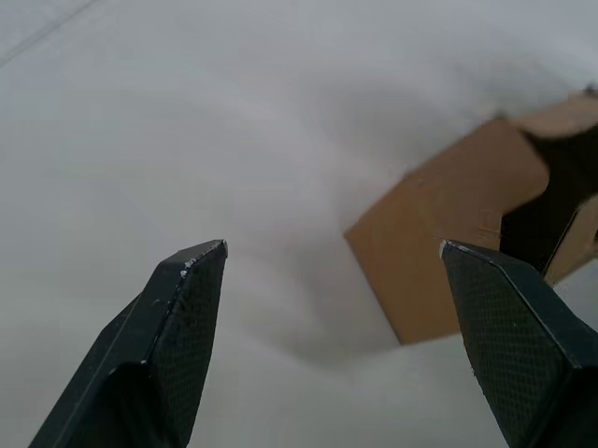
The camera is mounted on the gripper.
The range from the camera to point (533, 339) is 2.5 in.
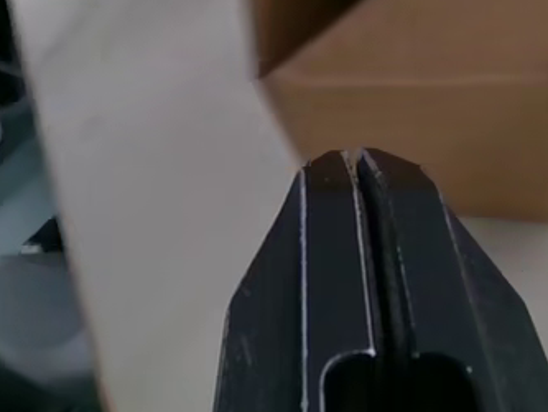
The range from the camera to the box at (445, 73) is 4.4 in.
